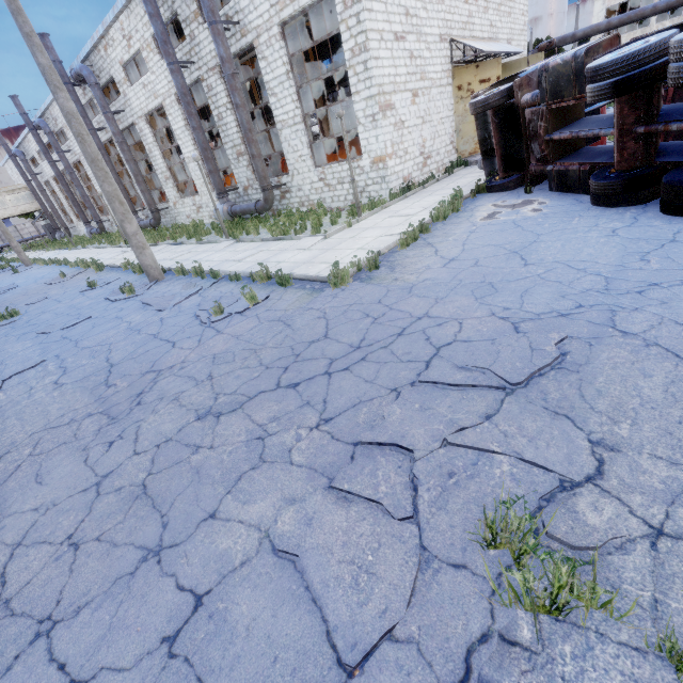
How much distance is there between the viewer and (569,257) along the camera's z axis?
18.3 ft

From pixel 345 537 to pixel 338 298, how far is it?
452 centimetres

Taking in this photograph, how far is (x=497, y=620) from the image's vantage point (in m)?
1.87

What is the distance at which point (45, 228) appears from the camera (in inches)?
2029

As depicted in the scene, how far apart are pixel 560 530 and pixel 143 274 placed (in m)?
14.3

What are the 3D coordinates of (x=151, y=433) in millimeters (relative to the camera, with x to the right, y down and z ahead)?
(-2281, 1106, 4090)

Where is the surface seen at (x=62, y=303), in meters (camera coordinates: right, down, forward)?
(-9.56, -1.30, 11.70)

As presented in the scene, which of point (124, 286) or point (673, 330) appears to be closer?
point (673, 330)

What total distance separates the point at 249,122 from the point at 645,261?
16018 millimetres

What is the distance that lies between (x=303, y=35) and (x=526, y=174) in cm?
2485

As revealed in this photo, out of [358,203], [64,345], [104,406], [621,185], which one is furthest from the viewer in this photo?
[358,203]

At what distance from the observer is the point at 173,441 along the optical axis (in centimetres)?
387

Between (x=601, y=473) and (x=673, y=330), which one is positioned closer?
(x=601, y=473)

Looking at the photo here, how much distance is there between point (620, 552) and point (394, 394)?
2098mm

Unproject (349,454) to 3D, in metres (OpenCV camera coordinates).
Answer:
(0.07, 1.03, 3.12)

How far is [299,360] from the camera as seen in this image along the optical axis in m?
4.77

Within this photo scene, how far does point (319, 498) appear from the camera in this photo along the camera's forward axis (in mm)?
2744

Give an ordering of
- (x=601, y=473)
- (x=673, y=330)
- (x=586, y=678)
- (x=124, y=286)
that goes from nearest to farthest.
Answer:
(x=586, y=678), (x=601, y=473), (x=673, y=330), (x=124, y=286)

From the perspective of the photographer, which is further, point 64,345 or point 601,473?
point 64,345

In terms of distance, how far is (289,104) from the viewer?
14.7 metres

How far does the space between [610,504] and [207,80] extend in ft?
72.1

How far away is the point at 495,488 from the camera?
8.11 ft

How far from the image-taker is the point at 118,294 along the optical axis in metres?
10.9
